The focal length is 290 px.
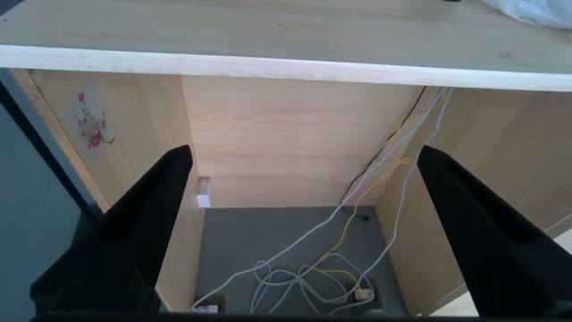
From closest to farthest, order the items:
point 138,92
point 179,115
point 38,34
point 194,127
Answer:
1. point 38,34
2. point 138,92
3. point 179,115
4. point 194,127

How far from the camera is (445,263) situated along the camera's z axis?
2.873 feet

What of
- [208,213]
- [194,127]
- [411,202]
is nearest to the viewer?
[194,127]

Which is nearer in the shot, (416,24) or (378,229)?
(416,24)

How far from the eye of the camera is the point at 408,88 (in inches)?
34.30

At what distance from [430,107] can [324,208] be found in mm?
582

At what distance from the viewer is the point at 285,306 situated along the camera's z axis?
1.03 metres

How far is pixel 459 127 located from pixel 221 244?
2.866 feet

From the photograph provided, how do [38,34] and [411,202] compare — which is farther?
[411,202]

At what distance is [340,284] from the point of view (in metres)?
1.08

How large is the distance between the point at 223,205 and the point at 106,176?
842mm

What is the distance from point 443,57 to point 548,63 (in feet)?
0.34

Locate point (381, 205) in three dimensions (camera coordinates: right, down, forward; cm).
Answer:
(38.6, 16.2, 124.6)

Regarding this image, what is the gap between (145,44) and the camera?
8.73 inches

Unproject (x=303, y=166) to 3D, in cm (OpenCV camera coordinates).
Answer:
(5.7, 0.3, 108.4)

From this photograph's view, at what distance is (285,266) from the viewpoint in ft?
3.63

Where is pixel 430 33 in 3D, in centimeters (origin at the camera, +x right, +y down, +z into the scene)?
(14.0, -13.0, 29.6)

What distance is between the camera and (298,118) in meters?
0.92

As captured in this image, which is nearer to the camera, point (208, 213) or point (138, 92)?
point (138, 92)

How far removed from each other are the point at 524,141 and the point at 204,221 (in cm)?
101.2

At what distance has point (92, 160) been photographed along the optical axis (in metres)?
0.34

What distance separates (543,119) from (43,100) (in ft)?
2.62

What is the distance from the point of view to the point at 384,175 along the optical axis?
1.16 metres
